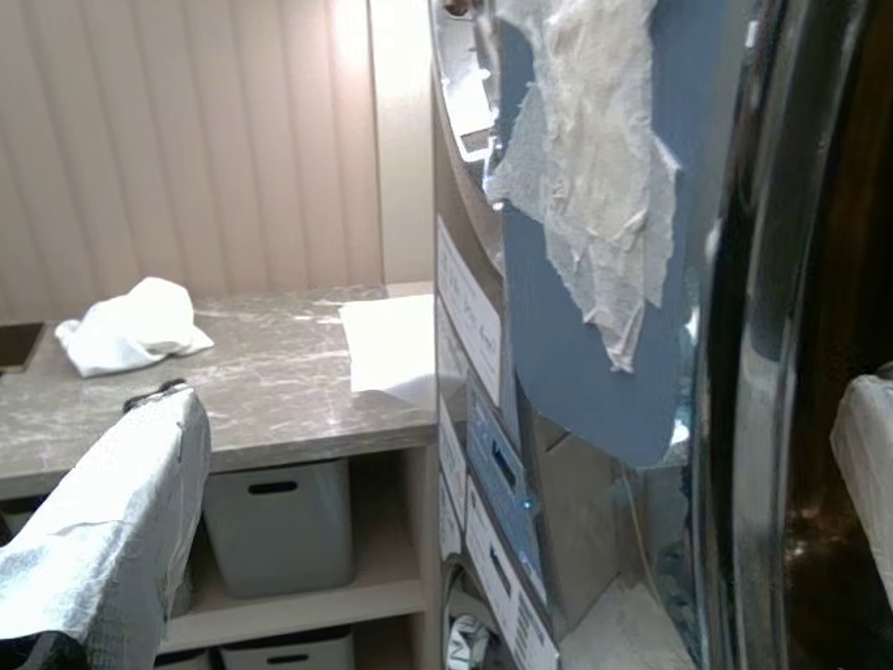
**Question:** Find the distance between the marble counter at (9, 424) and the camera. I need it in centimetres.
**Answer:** 124.8 centimetres, roughly.

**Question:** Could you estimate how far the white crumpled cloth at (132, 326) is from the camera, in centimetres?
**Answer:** Depth: 137.4 centimetres.

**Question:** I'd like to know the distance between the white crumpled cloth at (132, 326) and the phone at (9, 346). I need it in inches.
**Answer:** 9.6 inches

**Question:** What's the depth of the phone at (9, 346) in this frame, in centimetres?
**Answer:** 143.9 centimetres.

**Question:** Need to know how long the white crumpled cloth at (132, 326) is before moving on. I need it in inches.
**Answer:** About 8.4 inches, I think.

